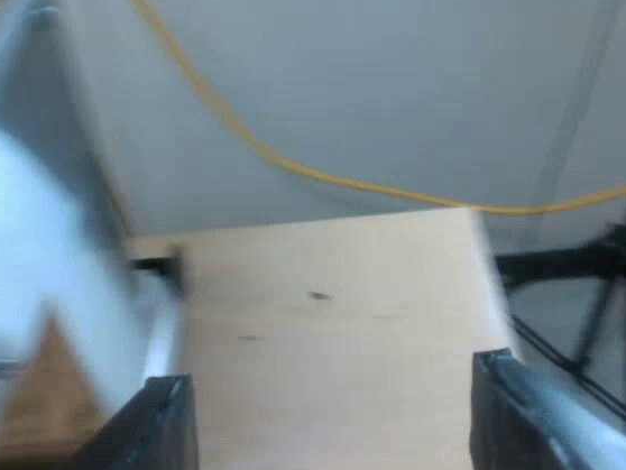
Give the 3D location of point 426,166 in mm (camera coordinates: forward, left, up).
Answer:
(1243, -206, 124)

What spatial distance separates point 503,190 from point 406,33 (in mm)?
386

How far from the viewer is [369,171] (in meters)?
1.241

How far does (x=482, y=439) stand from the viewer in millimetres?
119

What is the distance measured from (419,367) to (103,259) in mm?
269

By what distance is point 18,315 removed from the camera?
0.318 metres

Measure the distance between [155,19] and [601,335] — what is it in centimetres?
104.4

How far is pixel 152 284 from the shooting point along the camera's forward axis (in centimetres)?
56.8

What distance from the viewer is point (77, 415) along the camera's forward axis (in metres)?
0.405

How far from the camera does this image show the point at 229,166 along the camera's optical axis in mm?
1208

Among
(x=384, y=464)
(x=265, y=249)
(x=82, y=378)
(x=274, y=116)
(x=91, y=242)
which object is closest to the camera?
(x=82, y=378)

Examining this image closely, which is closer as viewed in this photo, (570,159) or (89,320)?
(89,320)

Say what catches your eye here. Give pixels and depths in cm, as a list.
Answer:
- table (332, 337): 59.1 cm

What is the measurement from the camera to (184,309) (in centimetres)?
62.5

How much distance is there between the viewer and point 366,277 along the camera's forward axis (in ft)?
2.096

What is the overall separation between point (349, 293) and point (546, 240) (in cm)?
92.8

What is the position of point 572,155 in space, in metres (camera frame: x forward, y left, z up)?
(1.243, -0.467, 0.143)

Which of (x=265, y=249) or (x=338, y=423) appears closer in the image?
(x=338, y=423)
